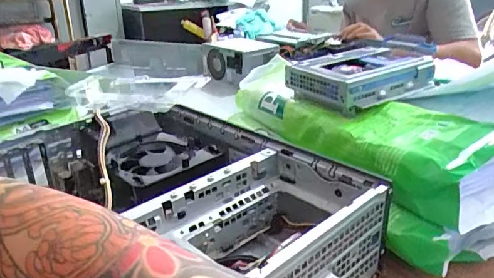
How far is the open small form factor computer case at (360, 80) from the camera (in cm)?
54.7
